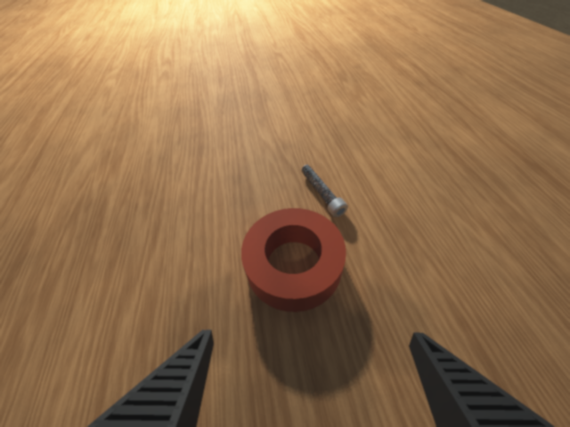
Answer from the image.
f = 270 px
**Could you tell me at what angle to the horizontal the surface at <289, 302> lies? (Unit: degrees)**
88°.

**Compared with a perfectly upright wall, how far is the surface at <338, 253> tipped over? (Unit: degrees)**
90°.

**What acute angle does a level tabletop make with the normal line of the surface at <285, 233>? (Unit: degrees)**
0°.

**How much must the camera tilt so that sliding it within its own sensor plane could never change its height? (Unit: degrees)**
39°.

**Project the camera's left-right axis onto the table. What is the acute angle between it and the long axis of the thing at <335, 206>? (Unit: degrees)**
64°.

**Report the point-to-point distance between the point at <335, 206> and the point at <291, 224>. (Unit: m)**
0.04 m.

